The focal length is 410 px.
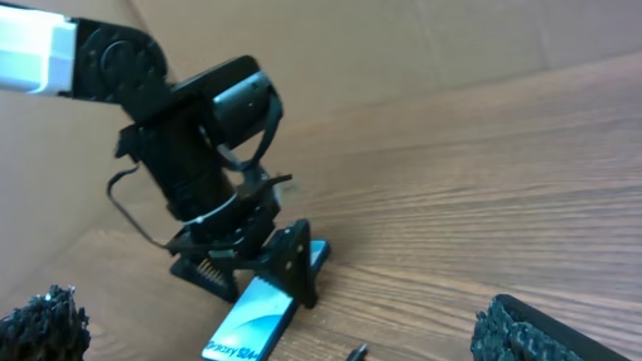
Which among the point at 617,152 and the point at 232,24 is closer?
the point at 617,152

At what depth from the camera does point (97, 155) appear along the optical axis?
91.0 cm

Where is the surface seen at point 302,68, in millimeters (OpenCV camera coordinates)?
(-37, -214, 777)

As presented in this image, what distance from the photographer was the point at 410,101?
0.683m

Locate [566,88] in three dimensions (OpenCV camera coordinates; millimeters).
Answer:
(291, -109, 503)

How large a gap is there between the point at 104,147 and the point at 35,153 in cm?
14.1

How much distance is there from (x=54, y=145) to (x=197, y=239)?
70.3cm

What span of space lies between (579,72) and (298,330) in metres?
0.456

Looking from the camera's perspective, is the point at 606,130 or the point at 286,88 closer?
the point at 606,130

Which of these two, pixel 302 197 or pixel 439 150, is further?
pixel 302 197

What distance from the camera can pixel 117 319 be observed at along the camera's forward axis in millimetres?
516

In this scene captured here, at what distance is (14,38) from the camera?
0.249 metres

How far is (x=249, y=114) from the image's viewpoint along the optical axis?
1.087ft

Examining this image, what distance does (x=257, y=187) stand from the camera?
1.232 ft

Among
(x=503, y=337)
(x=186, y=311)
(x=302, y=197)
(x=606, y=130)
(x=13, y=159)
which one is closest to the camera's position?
(x=503, y=337)

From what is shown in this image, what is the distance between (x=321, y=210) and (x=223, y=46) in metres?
0.505

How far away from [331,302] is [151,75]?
247 millimetres

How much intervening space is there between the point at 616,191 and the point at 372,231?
20.9cm

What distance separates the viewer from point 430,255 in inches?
14.62

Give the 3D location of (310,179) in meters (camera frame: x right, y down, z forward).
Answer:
(-0.016, -0.001, 0.606)

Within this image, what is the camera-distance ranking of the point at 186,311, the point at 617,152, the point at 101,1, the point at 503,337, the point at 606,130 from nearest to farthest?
the point at 503,337 < the point at 617,152 < the point at 606,130 < the point at 186,311 < the point at 101,1

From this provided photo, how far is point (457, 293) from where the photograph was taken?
0.326 meters

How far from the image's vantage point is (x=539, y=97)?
0.514 m
